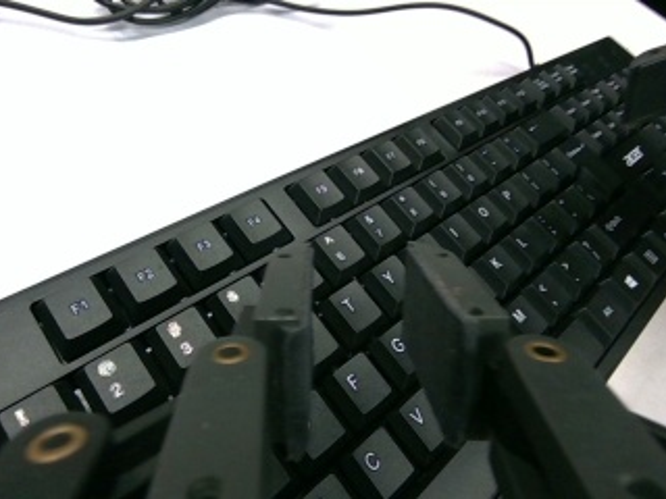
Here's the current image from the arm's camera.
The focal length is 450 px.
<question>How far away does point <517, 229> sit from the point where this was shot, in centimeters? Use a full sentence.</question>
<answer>Looking through the camera, point <517, 229> is about 18.3 centimeters away.</answer>
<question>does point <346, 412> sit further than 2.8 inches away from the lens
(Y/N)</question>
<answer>Y</answer>
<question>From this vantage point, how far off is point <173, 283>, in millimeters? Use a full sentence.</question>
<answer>The distance between the lens and point <173, 283> is 126 millimeters.</answer>
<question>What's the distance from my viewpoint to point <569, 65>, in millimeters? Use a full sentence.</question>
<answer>From the viewpoint of this photo, point <569, 65> is 279 millimeters away.</answer>
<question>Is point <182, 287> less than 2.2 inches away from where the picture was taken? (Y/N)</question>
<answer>N</answer>
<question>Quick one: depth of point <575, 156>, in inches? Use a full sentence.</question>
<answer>The estimated depth of point <575, 156> from the camera is 8.8 inches.</answer>
